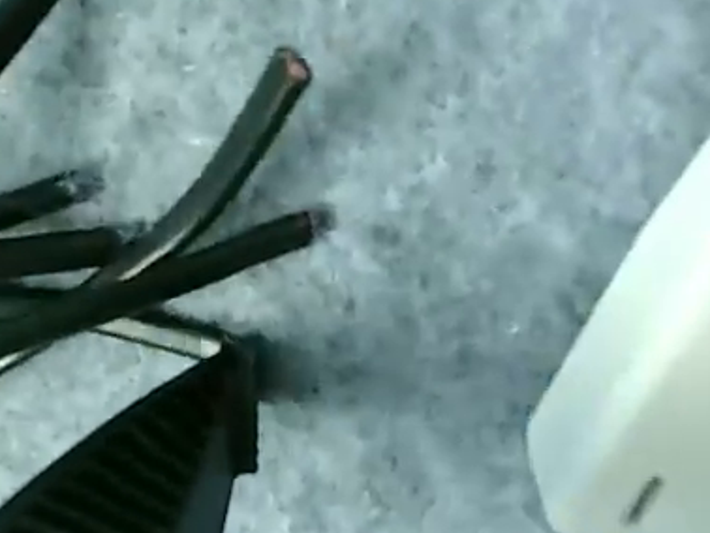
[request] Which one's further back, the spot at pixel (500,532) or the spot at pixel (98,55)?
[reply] the spot at pixel (500,532)
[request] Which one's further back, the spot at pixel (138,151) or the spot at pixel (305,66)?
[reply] the spot at pixel (138,151)
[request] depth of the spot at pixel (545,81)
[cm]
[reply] 10.3 cm
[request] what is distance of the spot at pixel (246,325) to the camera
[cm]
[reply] 12.1 cm
